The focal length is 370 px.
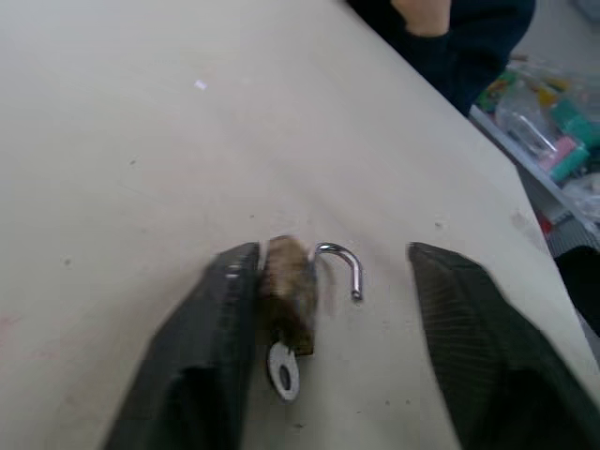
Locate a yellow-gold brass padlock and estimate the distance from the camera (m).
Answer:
[286, 292], 0.093 m

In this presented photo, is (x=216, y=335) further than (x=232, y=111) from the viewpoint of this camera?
No

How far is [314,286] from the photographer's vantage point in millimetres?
106

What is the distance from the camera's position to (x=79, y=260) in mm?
85

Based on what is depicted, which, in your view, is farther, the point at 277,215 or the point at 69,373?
the point at 277,215

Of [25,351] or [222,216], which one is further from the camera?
[222,216]

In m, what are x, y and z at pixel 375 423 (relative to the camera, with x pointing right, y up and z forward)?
(0.020, -0.053, 0.098)

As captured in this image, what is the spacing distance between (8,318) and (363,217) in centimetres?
13.0

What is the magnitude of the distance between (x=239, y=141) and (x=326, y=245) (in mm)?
56

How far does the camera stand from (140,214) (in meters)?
0.101

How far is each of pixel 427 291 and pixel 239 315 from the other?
48 millimetres

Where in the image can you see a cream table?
[141, 141]

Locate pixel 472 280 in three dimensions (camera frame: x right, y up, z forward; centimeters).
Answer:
(3.5, -1.1, 7.5)

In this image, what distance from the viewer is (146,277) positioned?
0.089m

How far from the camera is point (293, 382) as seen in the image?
91mm

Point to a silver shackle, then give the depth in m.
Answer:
[357, 272], 0.127 m

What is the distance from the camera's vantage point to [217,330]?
6.7 centimetres

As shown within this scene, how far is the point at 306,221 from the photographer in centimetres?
13.9

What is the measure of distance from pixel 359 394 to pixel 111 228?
0.080 metres

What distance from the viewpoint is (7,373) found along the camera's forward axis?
0.066 meters
